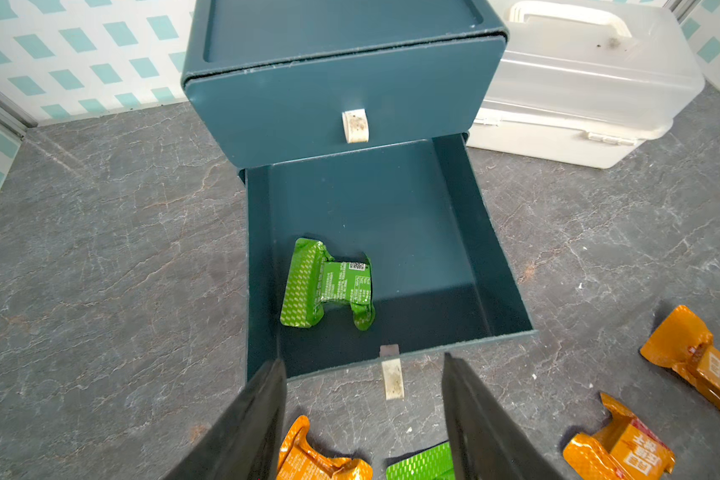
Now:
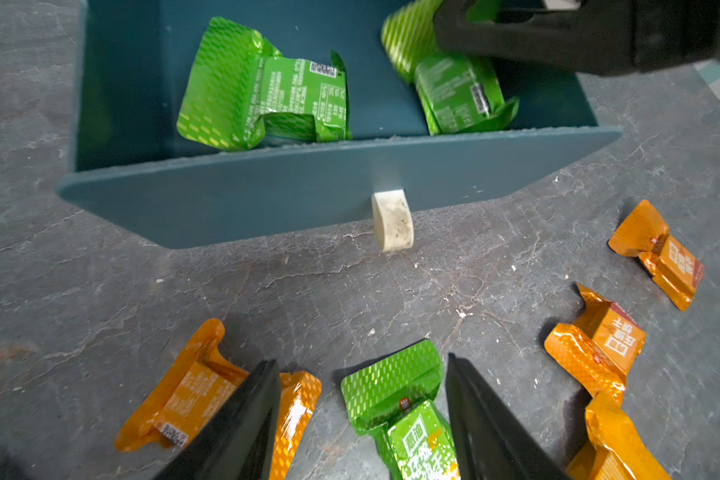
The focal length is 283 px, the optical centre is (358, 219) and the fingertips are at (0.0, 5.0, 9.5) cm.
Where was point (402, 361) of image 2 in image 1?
[433, 457]
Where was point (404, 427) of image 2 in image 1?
out of view
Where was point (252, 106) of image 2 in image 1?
[316, 298]
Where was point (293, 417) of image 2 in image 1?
out of view
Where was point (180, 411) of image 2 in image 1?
[286, 478]
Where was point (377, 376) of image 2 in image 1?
[413, 468]
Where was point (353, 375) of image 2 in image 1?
[395, 465]
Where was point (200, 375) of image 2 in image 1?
[296, 456]
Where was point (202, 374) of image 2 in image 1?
[297, 455]
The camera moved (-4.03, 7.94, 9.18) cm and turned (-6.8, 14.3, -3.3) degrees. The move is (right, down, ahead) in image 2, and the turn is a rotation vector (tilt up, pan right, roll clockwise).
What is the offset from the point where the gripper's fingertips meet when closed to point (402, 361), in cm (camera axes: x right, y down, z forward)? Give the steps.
Match in image 1: (433, 457)
Lens distortion: small
Corrected for the turn = (433, 457) rotated by (6.8, -14.3, 3.3) degrees = (346, 401)
Shift in x = 346 - 402 = -56 px
Pixels from centre = 346 - 358 = -12 px
Depth = (focal length × move right - pixels from centre × move ahead) / shift = (283 × (-4.03) - (-12) × 9.18) / (-56) = (-1140.49 - (-110.16)) / (-56) = -1030.33 / (-56) = 18.4 cm
Right of the camera ≈ 2.9 cm
Down from the camera ≈ 8.7 cm
From the fingertips = (right, down, depth) - fingertips = (2.9, 8.7, 18.4) - (0.0, 5.0, 9.5) = (2.9, 3.7, 8.9) cm
Between the fingers? no
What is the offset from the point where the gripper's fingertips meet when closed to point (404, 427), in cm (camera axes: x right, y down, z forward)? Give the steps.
Match in image 1: out of view, so can't triangulate
Estimated depth ≈ 16.2 cm
Right of the camera ≈ 2.7 cm
Down from the camera ≈ 11.2 cm
From the fingertips = (right, down, depth) - fingertips = (2.7, 11.2, 16.2) - (0.0, 5.0, 9.5) = (2.7, 6.2, 6.7) cm
Between the fingers? no
